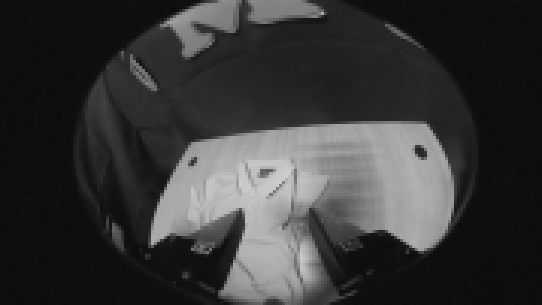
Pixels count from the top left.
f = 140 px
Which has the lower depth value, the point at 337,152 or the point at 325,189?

point at 325,189

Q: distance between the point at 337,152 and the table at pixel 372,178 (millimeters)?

118

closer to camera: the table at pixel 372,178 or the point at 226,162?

table at pixel 372,178

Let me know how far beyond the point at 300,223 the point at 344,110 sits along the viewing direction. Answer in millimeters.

84

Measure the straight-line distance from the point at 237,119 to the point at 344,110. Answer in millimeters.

340

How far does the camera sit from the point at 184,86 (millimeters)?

311

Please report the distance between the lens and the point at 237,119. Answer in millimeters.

442

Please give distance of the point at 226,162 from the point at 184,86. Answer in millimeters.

328

